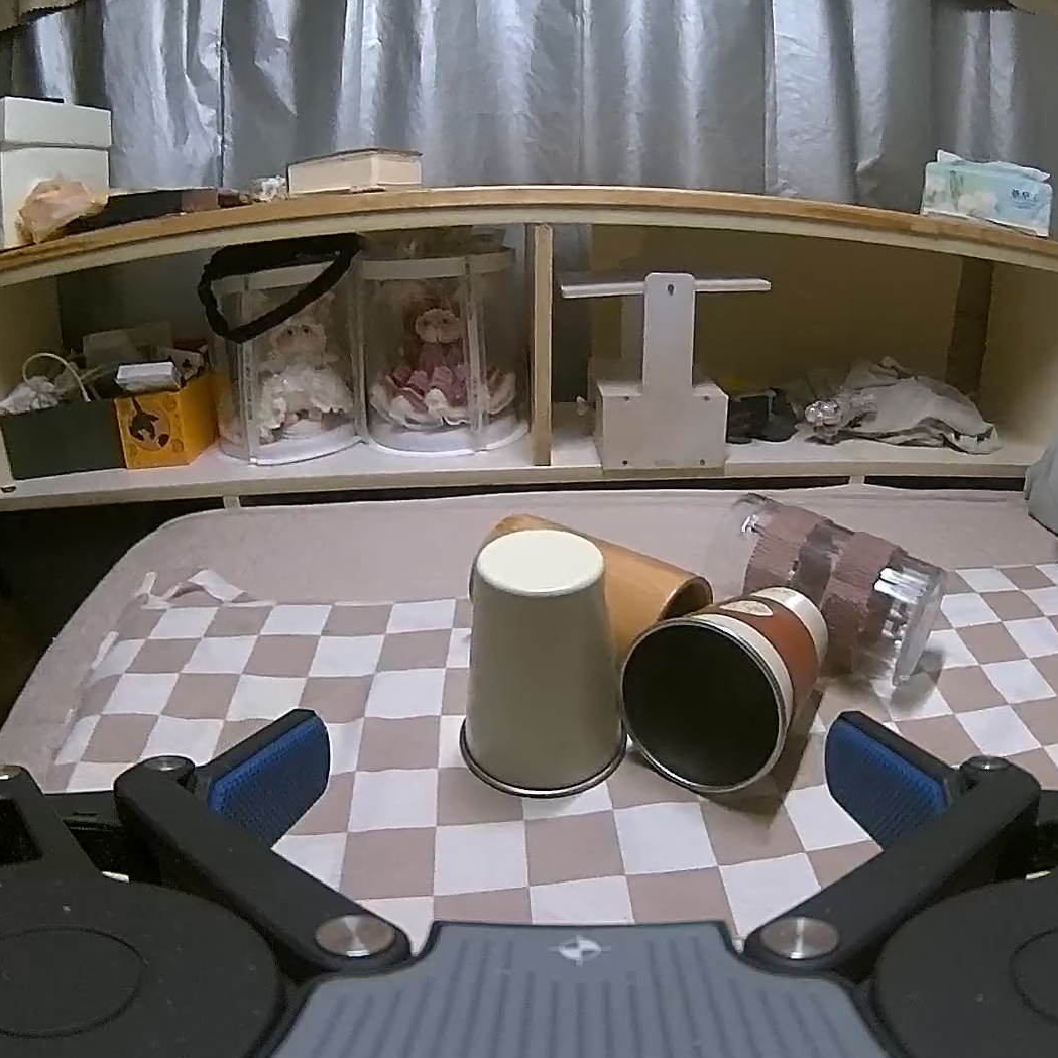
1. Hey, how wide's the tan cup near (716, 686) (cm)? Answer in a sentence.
The span of the tan cup near (716, 686) from edge to edge is 9.8 cm.
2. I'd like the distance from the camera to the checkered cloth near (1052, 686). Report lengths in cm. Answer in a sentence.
Along the camera's viewing axis, the checkered cloth near (1052, 686) is 39.2 cm out.
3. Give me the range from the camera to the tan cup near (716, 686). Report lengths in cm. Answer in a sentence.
From the lens, the tan cup near (716, 686) is about 34.1 cm away.
